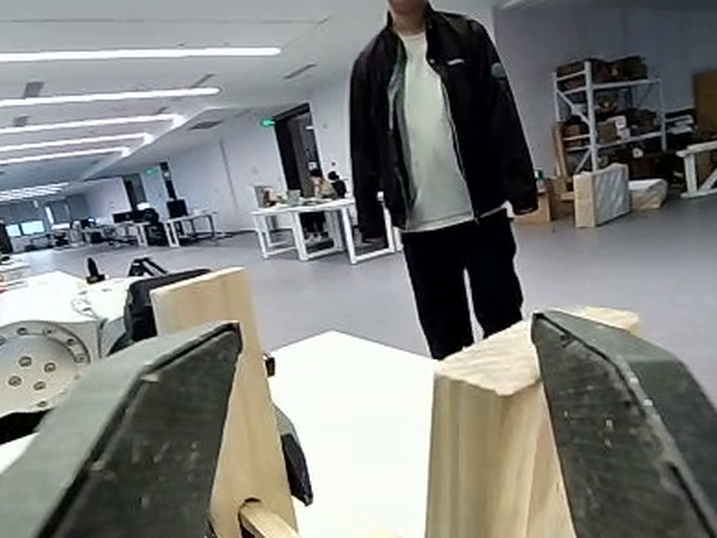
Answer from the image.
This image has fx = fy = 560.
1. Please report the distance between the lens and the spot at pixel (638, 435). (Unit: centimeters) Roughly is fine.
That's 6 cm.
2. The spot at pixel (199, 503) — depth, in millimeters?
Estimated at 84 mm.
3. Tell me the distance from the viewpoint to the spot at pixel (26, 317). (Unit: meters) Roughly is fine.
Its depth is about 0.29 m.
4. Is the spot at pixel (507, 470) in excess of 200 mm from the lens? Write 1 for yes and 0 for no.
0
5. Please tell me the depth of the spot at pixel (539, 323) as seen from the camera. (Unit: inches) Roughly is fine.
Around 4 in.
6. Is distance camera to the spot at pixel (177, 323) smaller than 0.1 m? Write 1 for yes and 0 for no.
0
